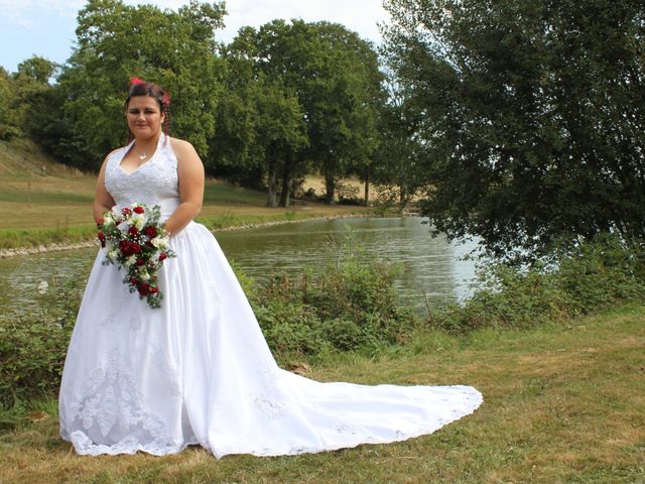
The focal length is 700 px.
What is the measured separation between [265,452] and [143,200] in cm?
191

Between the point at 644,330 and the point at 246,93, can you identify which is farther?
the point at 246,93

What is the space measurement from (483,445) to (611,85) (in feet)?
35.0

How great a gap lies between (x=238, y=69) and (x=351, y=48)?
731 inches

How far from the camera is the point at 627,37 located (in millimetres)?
12531

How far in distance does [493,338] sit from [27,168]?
184ft

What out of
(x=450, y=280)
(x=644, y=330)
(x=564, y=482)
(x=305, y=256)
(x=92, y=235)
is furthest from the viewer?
(x=92, y=235)

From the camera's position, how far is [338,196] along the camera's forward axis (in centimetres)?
6875

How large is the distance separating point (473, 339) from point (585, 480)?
4802 millimetres

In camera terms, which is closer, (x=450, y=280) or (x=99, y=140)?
(x=450, y=280)

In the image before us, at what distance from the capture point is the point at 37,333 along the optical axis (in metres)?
6.53

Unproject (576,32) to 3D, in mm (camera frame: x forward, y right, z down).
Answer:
(13320, 4817, -3958)

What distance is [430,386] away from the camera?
5754 mm

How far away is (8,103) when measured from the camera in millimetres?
58969

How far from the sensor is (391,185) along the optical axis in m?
16.6

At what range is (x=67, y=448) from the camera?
15.2ft

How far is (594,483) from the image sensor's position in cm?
365

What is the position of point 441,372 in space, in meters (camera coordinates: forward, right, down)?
(6.73, 1.14, 1.25)

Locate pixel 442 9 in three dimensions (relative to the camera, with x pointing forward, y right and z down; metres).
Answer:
(14.87, 2.54, -4.91)

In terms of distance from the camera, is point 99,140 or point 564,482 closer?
point 564,482

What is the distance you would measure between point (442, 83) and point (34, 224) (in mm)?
22477

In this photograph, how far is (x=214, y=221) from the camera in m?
38.9

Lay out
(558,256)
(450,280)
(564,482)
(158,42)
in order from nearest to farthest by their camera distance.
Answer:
(564,482) → (558,256) → (450,280) → (158,42)
